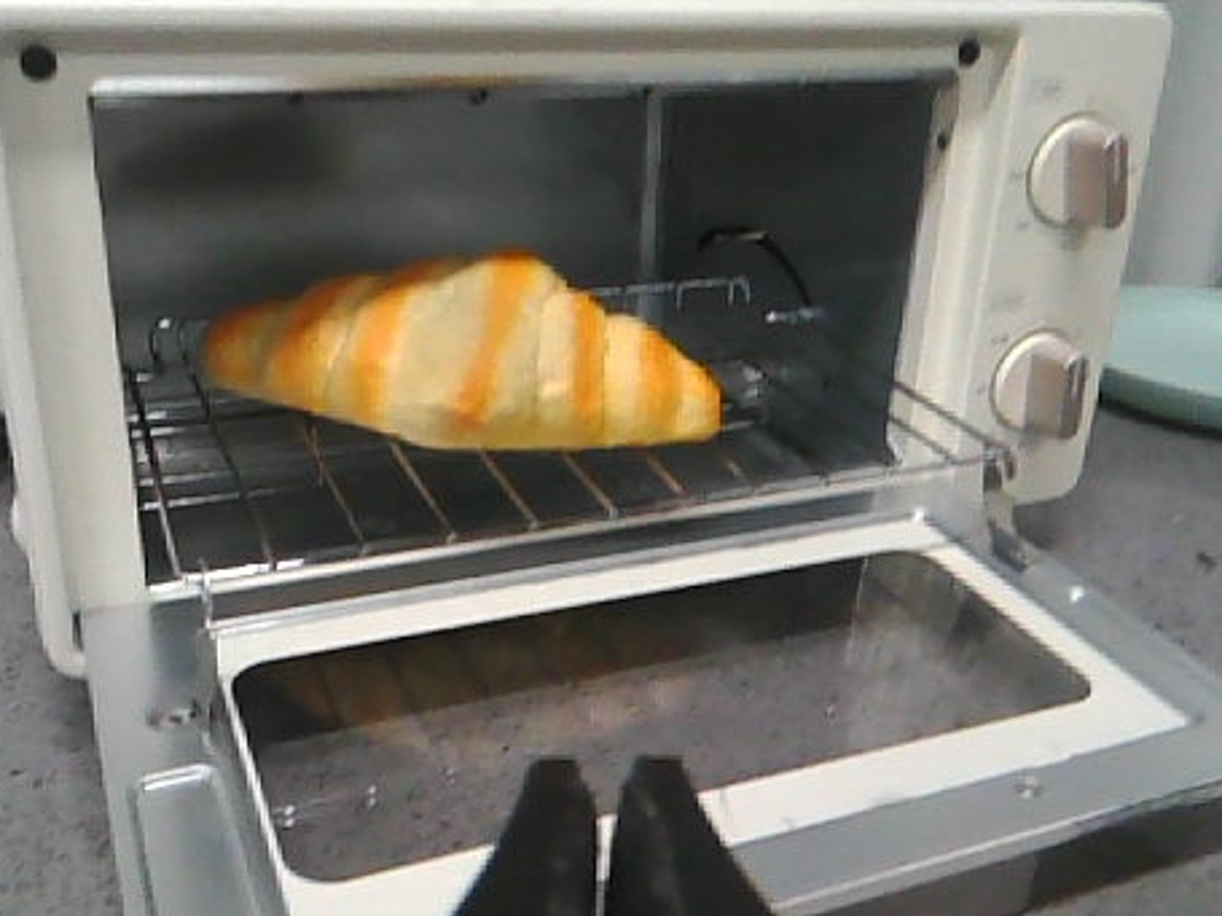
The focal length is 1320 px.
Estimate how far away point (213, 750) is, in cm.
32.1
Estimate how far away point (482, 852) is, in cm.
29.7
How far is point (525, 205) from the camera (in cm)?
58.0
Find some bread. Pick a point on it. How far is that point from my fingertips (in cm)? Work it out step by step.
Where the fingertips would meet: pixel (601, 855), depth ≈ 11.6 cm
Bread: pixel (447, 350), depth ≈ 35.8 cm
Forward = object depth - fingertip depth = 35.8 - 11.6 = 24.2 cm
Right of the fingertips ≈ -4.3 cm
Down from the fingertips ≈ -6.8 cm
Straight-line distance = √(forward² + right² + down²) = √(24.2² + (-4.3)² + (-6.8)²) = 25.5 cm
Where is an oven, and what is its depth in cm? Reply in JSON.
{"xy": [858, 184], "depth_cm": 47.2}
